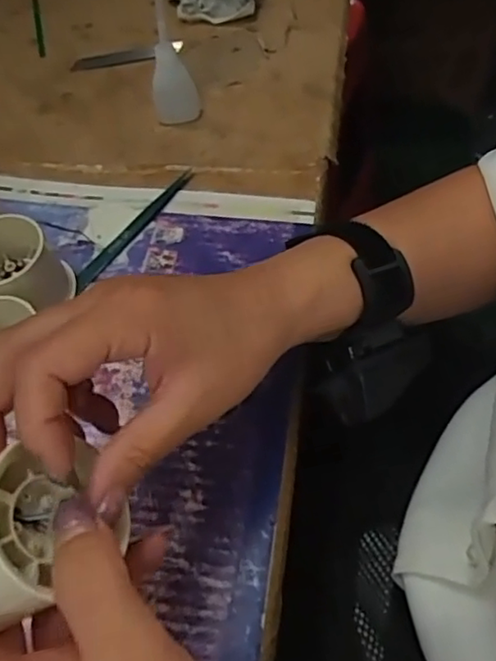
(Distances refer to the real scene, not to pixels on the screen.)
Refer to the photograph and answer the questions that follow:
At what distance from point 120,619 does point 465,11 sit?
1.543 m

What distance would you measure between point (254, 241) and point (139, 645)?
26.2 cm

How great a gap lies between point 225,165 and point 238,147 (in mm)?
21

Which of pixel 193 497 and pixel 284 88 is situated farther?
pixel 284 88

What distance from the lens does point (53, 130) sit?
480 mm

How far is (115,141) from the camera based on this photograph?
465 mm

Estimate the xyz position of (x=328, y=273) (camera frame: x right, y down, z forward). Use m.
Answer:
(0.039, -0.028, 0.290)

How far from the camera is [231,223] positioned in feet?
1.371

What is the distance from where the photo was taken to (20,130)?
48.1 cm

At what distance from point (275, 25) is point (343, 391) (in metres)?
0.390

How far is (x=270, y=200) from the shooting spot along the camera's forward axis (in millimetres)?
425

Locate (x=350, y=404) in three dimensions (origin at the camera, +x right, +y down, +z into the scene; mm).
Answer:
(51, 34, 309)

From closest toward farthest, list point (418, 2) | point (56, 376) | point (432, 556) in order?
point (56, 376) < point (432, 556) < point (418, 2)

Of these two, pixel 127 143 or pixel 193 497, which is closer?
pixel 193 497

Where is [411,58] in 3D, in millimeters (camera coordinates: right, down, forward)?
(399, -669, 1395)

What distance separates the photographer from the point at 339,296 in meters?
0.291

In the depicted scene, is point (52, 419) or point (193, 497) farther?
point (193, 497)

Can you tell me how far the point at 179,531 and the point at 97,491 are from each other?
0.096m

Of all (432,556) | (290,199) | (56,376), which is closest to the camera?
(56,376)

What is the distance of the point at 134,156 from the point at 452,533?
330 mm

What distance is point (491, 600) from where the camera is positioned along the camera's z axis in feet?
0.929

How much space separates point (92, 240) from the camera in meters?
0.417

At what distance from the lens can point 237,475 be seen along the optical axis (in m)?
0.333
